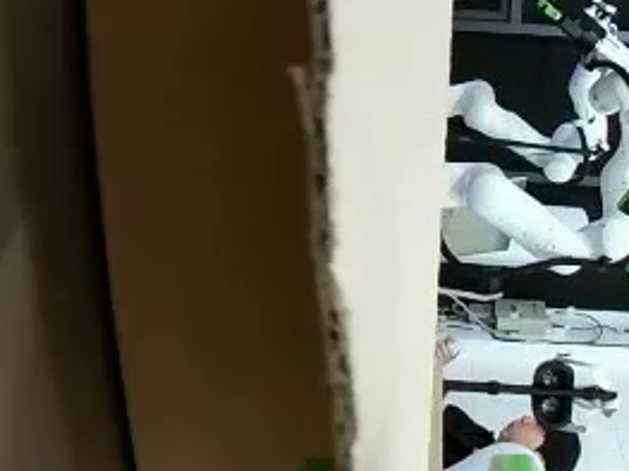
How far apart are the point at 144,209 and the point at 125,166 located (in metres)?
0.01

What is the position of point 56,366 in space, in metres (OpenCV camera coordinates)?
(-0.067, 0.033, 0.216)

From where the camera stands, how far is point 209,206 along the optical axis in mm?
208

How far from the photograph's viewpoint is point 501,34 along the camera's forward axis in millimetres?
4670

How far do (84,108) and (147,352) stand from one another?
0.07 metres

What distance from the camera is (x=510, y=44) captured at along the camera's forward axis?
4.68m

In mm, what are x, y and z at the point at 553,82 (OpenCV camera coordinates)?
(1337, -876, 4724)

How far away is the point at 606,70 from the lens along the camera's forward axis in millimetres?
2221

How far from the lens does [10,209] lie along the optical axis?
190mm

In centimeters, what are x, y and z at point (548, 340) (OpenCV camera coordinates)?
(145.0, 65.2, 522.2)

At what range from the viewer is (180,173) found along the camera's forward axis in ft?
0.68

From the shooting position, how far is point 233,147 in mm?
202

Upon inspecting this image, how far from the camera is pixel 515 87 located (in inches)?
188.23

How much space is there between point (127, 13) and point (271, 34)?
0.04 meters

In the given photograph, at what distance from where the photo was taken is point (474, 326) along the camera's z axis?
523.4cm
